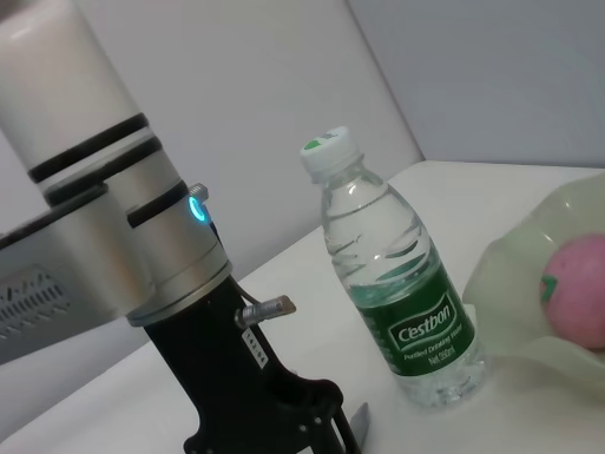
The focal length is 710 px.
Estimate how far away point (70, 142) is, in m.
0.284
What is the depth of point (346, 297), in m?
0.657
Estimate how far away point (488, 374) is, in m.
0.452
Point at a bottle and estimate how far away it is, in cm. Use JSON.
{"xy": [398, 276], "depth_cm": 40.5}
